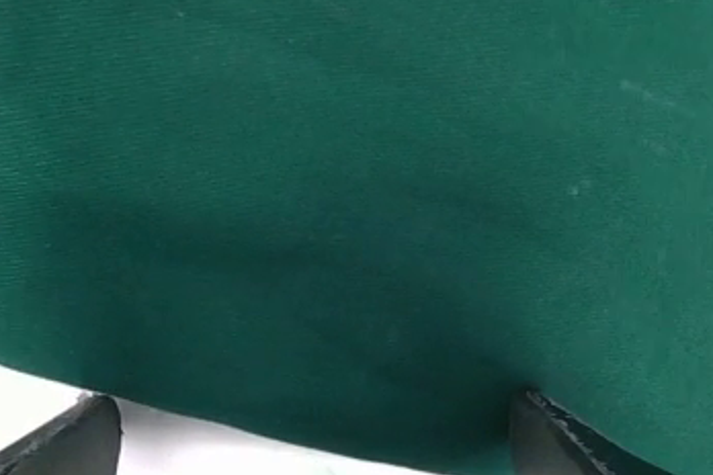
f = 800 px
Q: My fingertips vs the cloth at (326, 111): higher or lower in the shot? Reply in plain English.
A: The fingertips are lower in the shot.
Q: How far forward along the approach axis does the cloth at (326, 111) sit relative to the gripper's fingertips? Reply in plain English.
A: The forward offset of the cloth at (326, 111) from the gripper's fingertips along the gripper's axis is 2.7 centimeters.
